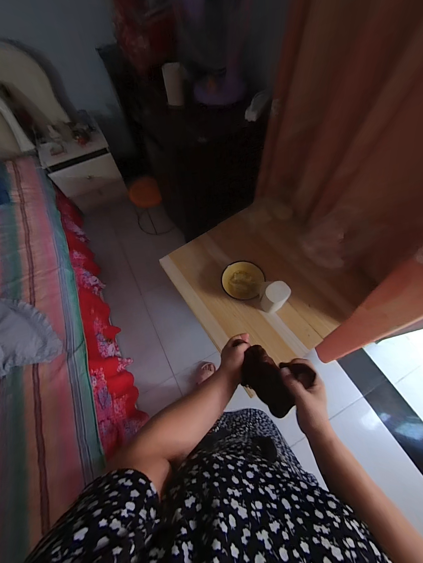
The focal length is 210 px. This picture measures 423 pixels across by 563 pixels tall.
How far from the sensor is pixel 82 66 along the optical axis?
139.1 cm

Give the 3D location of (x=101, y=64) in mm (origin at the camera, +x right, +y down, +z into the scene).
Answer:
(-738, -1462, 1424)

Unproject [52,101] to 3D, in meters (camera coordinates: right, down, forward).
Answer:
(-1.087, -1.229, 1.441)

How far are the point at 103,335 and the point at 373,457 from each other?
1.553 m

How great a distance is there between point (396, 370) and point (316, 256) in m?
1.254

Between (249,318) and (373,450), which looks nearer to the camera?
(249,318)

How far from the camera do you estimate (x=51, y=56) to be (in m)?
1.316

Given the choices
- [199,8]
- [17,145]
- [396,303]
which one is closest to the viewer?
[396,303]

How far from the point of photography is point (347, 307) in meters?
0.864

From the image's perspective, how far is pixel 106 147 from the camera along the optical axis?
1.506 metres

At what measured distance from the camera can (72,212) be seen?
5.112ft

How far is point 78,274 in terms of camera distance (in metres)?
1.193

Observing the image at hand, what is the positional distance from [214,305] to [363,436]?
1.117 meters

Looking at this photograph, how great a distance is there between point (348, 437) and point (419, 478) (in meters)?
0.298

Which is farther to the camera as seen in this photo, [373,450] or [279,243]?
[373,450]

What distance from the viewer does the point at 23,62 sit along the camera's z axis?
1307 millimetres

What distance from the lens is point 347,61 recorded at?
604mm

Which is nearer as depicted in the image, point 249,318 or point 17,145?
point 249,318

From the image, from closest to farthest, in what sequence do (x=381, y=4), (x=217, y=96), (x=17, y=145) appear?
(x=381, y=4) → (x=217, y=96) → (x=17, y=145)

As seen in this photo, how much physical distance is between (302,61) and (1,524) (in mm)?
1762

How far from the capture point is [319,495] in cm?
27.9

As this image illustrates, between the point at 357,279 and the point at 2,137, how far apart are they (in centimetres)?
213.3

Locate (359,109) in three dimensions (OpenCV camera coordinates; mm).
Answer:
(441, -511, 628)
